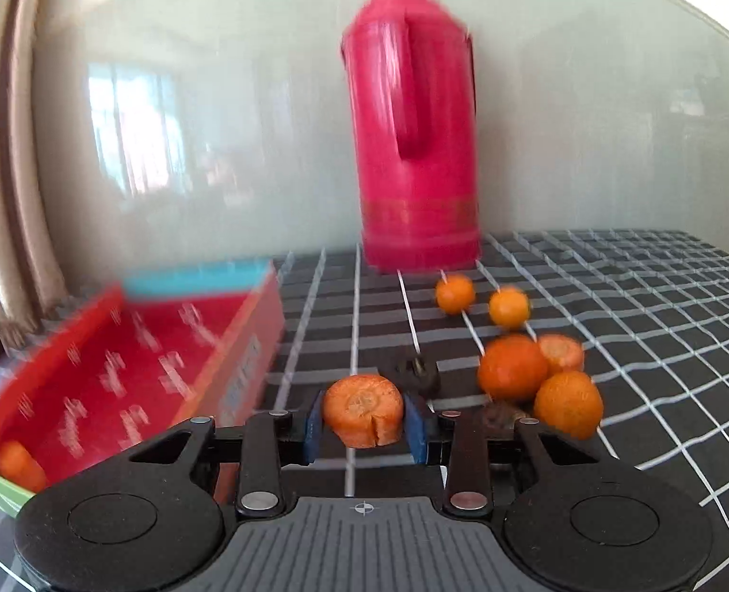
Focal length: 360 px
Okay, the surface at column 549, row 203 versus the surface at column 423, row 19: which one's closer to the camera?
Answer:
surface at column 423, row 19
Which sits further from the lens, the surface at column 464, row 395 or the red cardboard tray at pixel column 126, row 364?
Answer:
red cardboard tray at pixel column 126, row 364
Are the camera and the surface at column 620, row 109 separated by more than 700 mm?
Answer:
no
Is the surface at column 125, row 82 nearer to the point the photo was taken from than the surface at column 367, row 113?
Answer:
no
